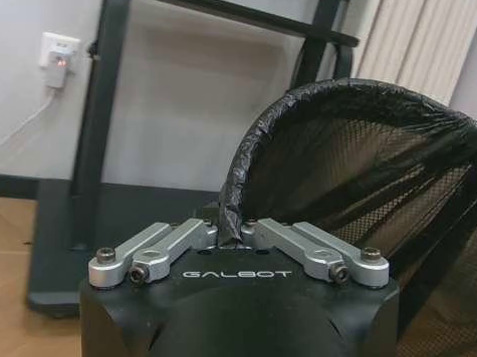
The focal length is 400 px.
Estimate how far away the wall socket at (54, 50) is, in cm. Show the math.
Physical size ≈ 8.4 cm
Opposite edges: (40, 49), (77, 54)
Apparent size = sqrt((77 - 40)^2 + (54 - 49)^2) = 37 px
Distance = focal length * physical size / apparent size = 400 * 8.4 / 37 = 90.8 cm
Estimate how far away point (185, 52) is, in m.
1.037
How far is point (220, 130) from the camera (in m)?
1.137
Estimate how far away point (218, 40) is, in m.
1.052
